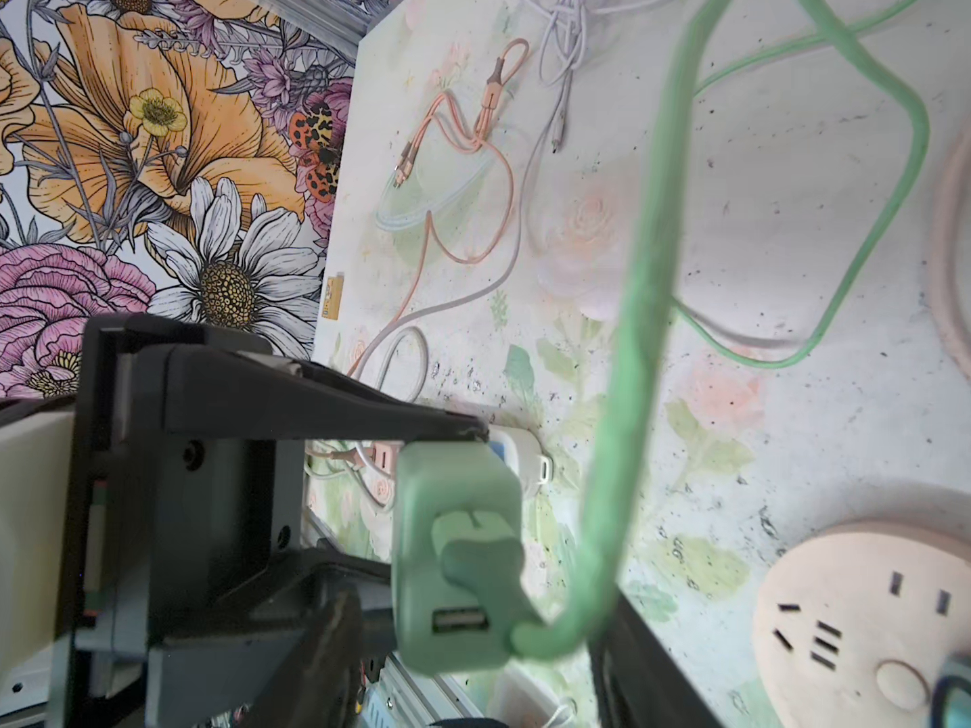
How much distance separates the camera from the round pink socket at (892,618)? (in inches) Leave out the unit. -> 6.7
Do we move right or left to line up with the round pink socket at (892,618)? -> right
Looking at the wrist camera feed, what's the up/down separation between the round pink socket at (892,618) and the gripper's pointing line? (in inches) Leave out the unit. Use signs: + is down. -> +2.9
